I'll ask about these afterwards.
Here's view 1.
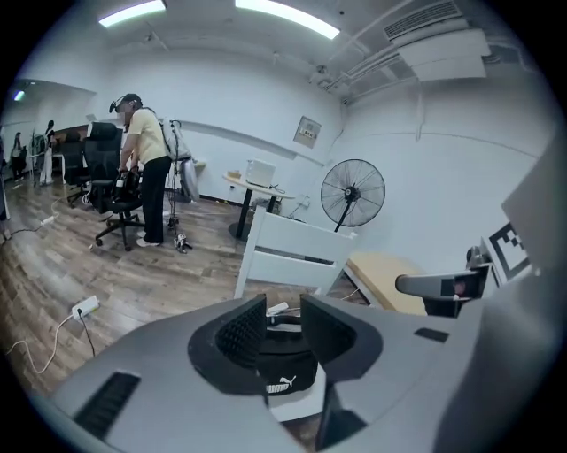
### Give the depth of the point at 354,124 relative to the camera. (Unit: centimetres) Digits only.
205

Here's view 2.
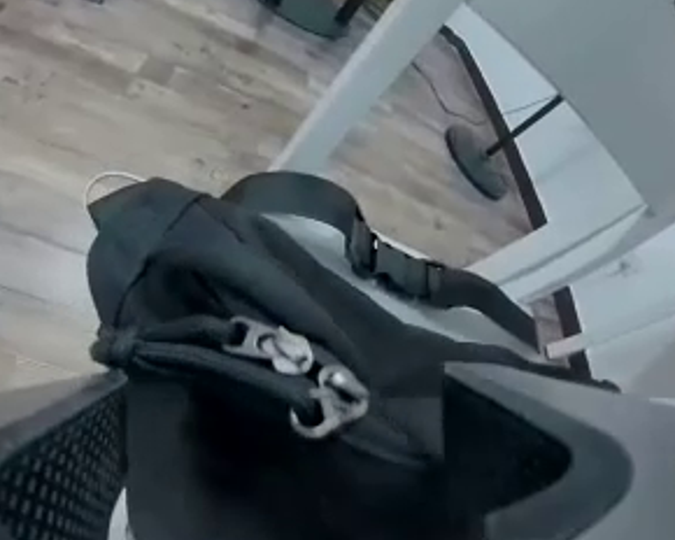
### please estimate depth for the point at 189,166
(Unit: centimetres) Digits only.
74

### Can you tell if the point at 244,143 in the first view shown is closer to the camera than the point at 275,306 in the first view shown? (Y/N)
N.

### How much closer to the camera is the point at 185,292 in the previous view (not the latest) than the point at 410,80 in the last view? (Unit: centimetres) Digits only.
77

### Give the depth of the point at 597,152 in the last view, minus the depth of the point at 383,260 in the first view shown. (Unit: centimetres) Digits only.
83

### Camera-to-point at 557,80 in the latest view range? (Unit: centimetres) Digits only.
19

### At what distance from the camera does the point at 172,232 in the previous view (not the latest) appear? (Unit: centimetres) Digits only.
140

